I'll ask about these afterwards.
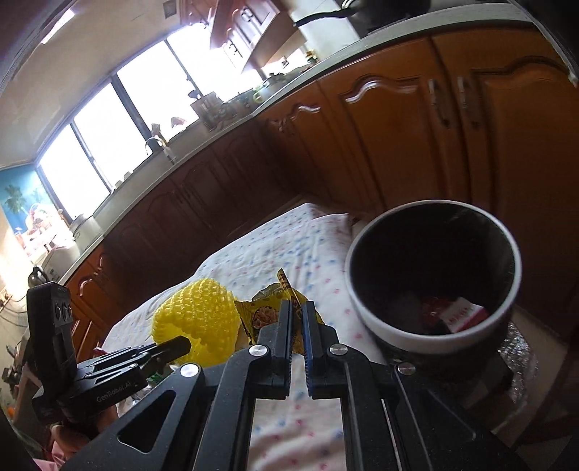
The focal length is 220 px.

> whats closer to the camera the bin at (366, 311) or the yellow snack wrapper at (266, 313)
the yellow snack wrapper
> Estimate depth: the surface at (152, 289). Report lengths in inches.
~59.9 inches
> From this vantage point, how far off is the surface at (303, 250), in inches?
~14.4 inches
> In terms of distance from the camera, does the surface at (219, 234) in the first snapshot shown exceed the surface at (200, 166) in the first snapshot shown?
yes
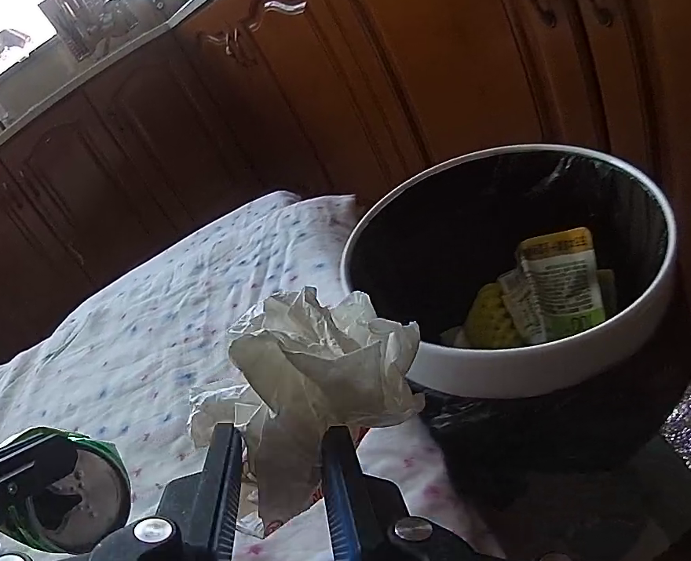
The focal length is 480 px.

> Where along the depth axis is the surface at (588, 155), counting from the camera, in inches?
~11.4 inches
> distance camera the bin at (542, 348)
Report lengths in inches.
~7.3 inches
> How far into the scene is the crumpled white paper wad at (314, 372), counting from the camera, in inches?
~5.2 inches
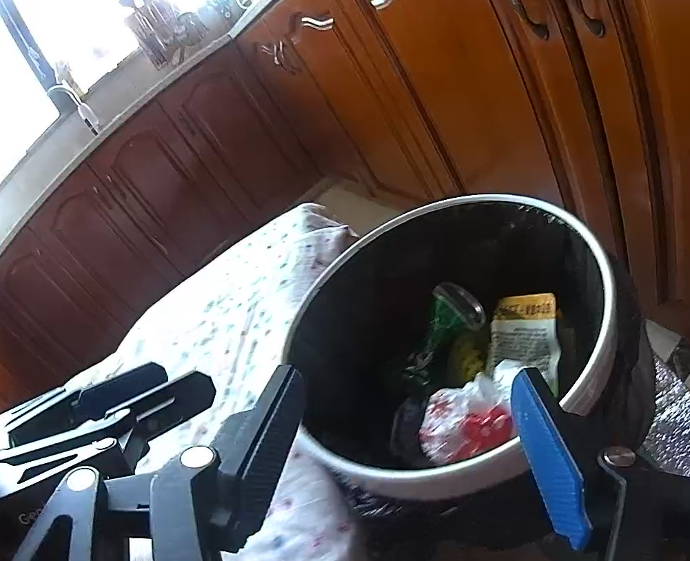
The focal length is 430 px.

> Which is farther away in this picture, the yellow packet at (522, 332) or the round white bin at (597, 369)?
the yellow packet
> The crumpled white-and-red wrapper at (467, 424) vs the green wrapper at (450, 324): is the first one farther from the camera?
no
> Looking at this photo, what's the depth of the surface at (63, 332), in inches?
~59.0 inches
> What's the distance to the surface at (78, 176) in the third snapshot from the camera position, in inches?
~52.7 inches
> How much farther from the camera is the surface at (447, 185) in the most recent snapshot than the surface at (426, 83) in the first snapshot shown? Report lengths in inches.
22.1 inches
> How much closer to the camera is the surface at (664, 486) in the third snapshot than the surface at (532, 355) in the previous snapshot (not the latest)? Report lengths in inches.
5.1 inches
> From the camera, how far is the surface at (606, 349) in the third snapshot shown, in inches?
~6.1 inches
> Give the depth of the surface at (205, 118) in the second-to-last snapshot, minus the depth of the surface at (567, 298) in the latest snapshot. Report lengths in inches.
51.7 inches
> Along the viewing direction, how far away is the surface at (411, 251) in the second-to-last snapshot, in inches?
~13.4 inches
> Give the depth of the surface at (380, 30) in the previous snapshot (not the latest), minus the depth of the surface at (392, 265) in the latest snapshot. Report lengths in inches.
15.4 inches
